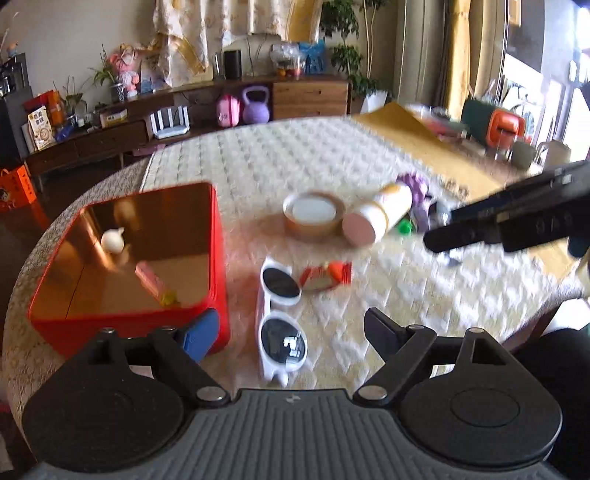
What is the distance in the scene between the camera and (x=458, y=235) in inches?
5.55

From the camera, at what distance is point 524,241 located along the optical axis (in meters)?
0.096

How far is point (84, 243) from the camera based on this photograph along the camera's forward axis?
10.66 inches

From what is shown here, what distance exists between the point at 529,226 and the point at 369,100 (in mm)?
1859

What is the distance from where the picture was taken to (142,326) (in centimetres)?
16.7

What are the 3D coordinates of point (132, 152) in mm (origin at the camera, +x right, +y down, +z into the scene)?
(-1190, -699, 1729)

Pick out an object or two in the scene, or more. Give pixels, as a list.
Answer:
- red tin [218,266]

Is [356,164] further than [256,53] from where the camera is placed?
No

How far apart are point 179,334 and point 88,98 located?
234.0cm

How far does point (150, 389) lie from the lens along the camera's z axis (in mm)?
54

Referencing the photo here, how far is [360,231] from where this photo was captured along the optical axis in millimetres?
293

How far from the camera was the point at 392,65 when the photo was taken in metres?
1.608

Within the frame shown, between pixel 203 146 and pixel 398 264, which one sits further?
pixel 203 146

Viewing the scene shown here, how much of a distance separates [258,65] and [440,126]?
1.541 metres

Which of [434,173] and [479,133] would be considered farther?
[479,133]

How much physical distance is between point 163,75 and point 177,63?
13.7 cm

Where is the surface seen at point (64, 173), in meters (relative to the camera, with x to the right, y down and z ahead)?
(-1.892, -0.604, 1.652)

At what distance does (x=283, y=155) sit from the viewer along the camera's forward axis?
19.83 inches
